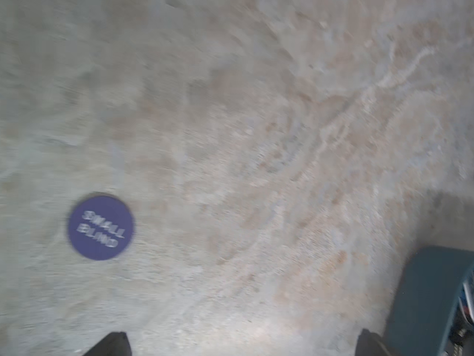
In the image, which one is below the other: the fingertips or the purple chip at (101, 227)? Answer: the fingertips
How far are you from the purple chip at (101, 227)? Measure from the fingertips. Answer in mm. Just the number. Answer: 149
